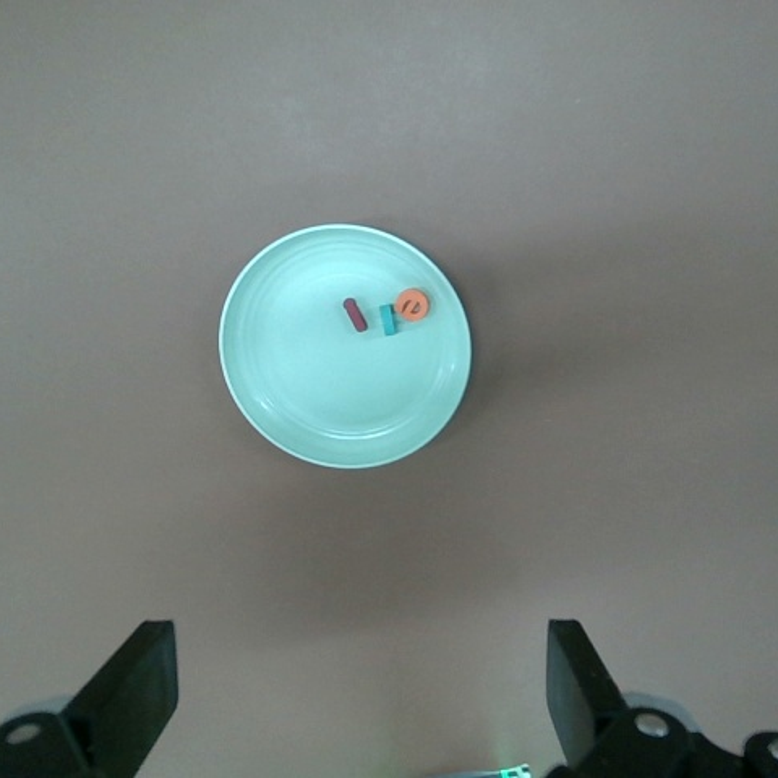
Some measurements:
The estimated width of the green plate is 7.7 inches.
